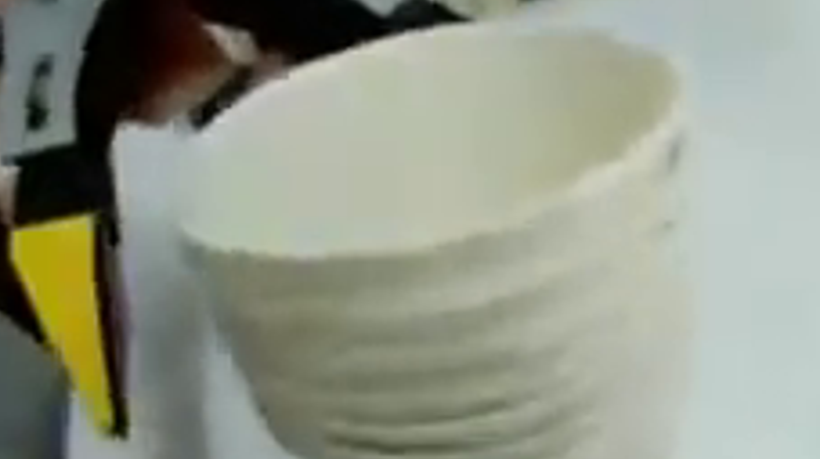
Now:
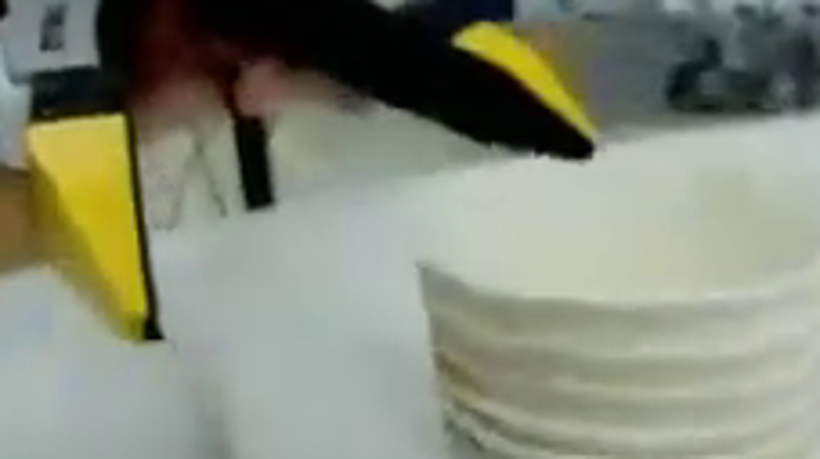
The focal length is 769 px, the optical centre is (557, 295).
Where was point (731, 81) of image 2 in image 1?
out of view
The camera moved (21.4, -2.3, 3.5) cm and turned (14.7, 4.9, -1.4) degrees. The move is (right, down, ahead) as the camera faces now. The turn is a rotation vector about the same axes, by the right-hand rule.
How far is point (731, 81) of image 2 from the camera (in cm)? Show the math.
Same point in image 1: out of view, so can't triangulate
Depth ≈ 499.2 cm
